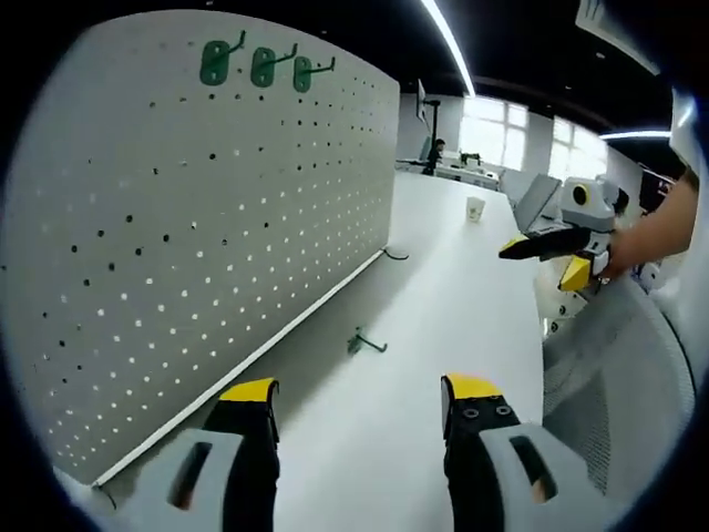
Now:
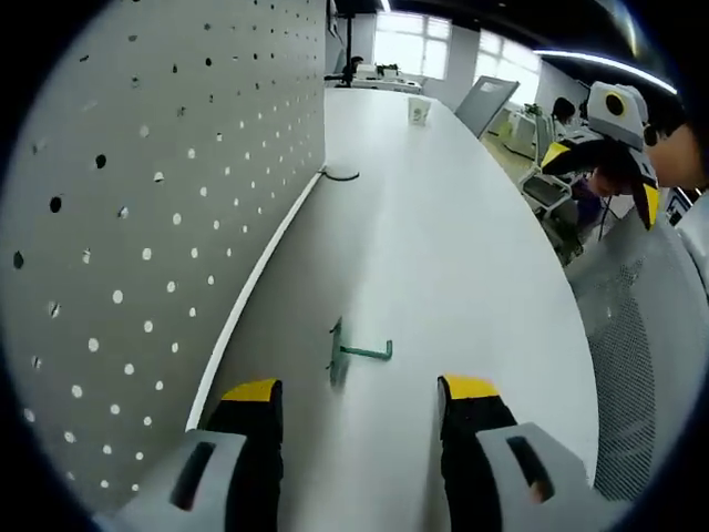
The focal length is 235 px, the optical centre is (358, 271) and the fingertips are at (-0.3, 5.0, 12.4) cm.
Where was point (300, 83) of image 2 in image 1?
[372, 171]
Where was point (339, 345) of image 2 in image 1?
[358, 336]
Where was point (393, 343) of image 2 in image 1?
[388, 345]
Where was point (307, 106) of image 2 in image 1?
[376, 191]
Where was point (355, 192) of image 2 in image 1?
[402, 268]
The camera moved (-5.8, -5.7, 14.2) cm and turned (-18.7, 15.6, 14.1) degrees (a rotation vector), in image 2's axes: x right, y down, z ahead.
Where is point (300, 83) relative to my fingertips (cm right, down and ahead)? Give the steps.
Match in image 1: (372, 171)
Lens distortion: too large to triangulate
Depth ≈ 18.2 cm
Right of the camera ≈ -6.0 cm
Down from the camera ≈ -19.6 cm
From the fingertips = (right, down, depth) - fingertips = (-6.0, -19.6, 18.2) - (-0.3, 5.0, 12.4) = (-5.7, -24.6, 5.8) cm
Would the fingertips close on that exact spot? no
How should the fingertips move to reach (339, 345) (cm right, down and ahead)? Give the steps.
Match in image 1: (358, 336)
Lens distortion: small
Without the rotation = (358, 336) rotated by (18.7, -15.6, -14.1) degrees = (300, 265)
Disparity in y = 265 - 345 = -80 px
Pixels from centre = 265 - 271 = -6 px
Depth = (focal length × move down - pixels from centre × move ahead) / disparity = (235 × (-5.7) - (-6) × 14.2) / (-80) = (-1339.5 - (-85.2)) / (-80) = -1254.3 / (-80) = 15.7 cm
Right of the camera ≈ -1.3 cm
Down from the camera ≈ 5.1 cm
From the fingertips = (right, down, depth) - fingertips = (-1.3, 5.1, 15.7) - (-0.3, 5.0, 12.4) = (-1.0, 0.1, 3.3) cm
Would the fingertips close on that exact spot? no
